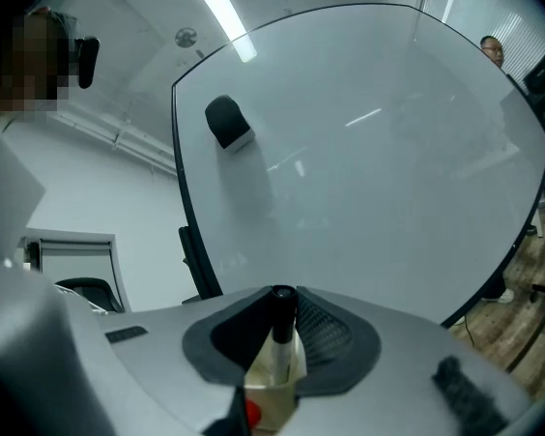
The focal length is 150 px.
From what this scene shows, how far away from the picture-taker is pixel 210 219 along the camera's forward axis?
22.4cm

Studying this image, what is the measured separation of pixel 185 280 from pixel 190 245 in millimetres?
1735

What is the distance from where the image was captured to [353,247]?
0.500 feet

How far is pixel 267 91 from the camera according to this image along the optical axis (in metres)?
0.216

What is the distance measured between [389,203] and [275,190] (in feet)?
0.471

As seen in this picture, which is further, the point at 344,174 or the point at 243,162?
the point at 243,162

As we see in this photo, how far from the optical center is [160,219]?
162.7 centimetres

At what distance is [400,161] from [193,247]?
0.326 m

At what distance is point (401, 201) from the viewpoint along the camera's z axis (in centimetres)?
13.6

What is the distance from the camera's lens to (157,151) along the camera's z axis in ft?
5.352

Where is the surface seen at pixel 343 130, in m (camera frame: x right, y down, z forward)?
(0.095, -0.120, 0.167)

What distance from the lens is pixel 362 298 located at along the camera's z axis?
142mm

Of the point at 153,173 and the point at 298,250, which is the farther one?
the point at 153,173

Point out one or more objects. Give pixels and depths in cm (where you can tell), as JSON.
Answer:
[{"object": "whiteboard marker", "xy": [281, 341], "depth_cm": 10.0}, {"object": "cream bin", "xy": [269, 402]}]

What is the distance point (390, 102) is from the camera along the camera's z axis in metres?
0.144

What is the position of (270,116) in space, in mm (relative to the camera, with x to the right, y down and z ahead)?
(-6, -163, 207)

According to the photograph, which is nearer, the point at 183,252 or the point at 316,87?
the point at 316,87

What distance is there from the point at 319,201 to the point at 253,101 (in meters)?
0.220
